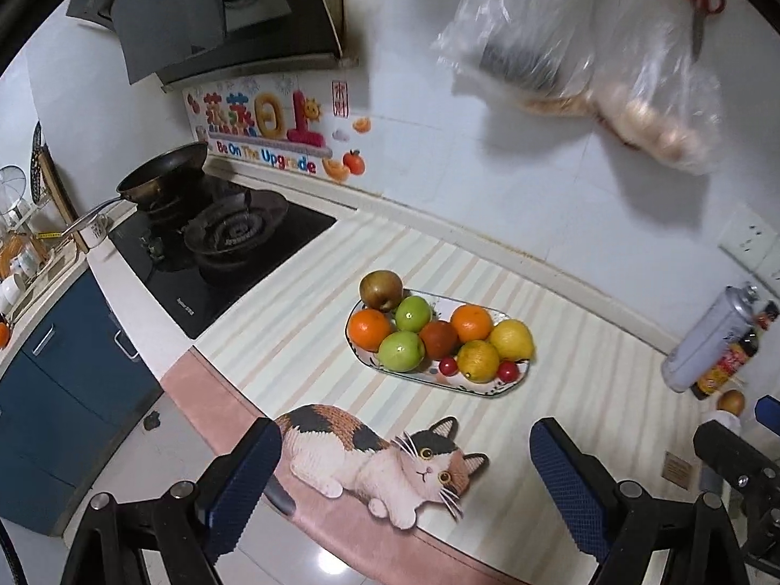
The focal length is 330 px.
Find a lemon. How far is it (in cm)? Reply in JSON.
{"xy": [510, 336], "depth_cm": 44.5}
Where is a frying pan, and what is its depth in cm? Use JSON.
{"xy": [173, 171], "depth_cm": 64.0}
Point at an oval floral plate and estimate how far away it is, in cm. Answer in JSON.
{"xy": [427, 372], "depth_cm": 47.1}
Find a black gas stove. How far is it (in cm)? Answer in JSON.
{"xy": [200, 248], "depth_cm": 59.5}
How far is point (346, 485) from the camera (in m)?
0.38
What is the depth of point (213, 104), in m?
0.73
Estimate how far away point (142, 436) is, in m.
1.09
